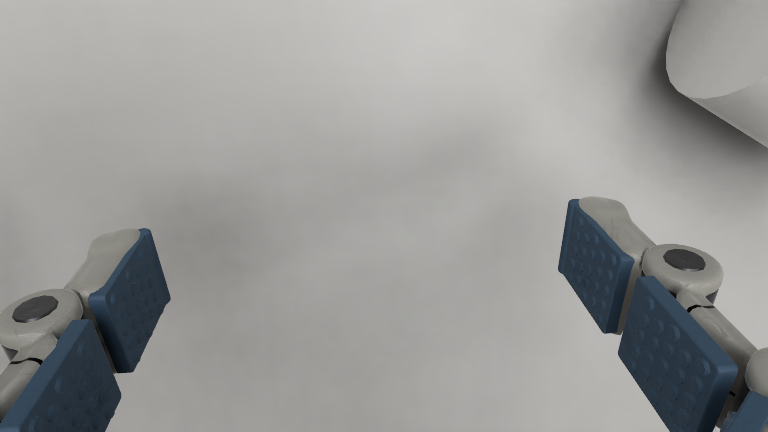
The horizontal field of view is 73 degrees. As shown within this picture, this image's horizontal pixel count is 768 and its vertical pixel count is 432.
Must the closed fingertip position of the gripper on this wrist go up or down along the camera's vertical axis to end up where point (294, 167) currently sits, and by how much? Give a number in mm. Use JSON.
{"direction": "up", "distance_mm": 25}

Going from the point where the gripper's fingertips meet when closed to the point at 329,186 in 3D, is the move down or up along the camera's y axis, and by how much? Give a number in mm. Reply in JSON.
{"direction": "up", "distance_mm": 19}

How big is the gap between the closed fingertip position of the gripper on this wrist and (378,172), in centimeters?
5.3

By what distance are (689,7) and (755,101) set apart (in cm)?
4.6

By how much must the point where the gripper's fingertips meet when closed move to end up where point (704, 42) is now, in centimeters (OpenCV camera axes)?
(9.5, -5.7, 0.8)

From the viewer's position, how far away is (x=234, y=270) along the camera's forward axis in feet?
0.664

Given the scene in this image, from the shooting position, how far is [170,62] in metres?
0.162

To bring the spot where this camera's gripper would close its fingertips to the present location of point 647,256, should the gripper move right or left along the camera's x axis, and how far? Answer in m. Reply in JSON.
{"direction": "right", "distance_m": 0.061}

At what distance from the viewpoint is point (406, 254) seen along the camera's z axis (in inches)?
8.07

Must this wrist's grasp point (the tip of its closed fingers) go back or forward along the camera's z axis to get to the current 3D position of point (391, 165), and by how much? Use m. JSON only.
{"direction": "forward", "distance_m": 0.046}

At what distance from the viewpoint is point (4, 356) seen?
21.5 centimetres

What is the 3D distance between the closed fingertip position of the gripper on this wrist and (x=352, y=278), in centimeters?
7.1

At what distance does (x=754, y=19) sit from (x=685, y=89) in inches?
0.89

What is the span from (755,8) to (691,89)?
23mm

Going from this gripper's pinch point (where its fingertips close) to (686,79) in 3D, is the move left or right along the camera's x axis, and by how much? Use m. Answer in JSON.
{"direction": "right", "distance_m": 0.091}

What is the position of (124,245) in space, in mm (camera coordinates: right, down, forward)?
(-60, 7, 122)

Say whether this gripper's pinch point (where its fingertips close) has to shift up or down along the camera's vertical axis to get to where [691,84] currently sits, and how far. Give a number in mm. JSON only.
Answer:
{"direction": "up", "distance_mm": 45}

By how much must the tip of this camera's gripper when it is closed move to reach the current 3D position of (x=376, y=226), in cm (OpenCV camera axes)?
(0.2, -0.4, 5.8)

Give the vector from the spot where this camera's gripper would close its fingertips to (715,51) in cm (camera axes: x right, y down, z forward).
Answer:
(9.5, -5.3, 0.3)

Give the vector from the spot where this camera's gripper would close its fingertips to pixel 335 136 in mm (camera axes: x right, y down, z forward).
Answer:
(-12, -35, 39)
